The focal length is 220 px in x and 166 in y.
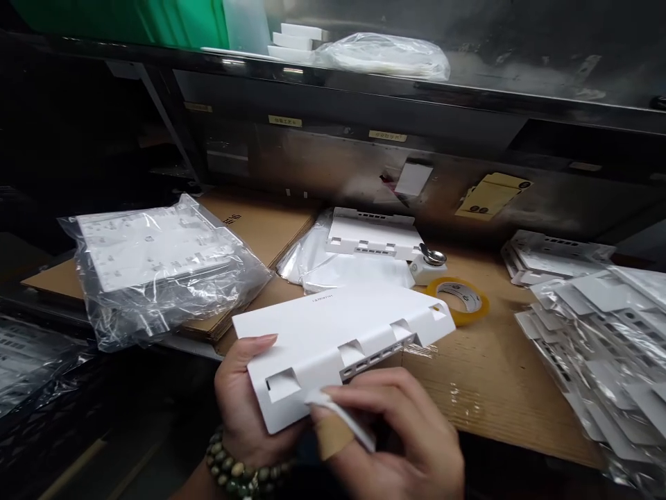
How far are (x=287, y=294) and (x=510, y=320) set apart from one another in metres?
0.450

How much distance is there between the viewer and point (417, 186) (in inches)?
19.30

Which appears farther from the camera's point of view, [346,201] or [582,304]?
[346,201]

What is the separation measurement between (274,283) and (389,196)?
0.386m

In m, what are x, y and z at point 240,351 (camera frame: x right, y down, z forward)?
(-0.075, 0.109, 0.180)

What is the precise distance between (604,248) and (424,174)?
1.699 ft

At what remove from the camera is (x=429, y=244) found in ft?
2.105

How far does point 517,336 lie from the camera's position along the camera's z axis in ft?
1.276

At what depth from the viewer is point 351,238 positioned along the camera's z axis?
0.499 meters

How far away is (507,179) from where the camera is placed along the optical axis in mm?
440

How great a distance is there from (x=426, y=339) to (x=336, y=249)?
1.035 feet

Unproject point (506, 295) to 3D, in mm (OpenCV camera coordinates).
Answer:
(391, 133, 464)

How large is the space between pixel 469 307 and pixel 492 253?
289 millimetres

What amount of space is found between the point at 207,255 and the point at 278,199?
40.4 cm

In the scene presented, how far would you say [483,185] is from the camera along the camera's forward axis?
0.460m

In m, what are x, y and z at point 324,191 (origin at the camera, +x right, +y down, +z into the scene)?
(-0.024, -0.232, 0.659)

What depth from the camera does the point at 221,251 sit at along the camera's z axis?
328 mm

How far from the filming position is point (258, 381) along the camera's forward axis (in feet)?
0.533

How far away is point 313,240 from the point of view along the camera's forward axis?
53.6cm
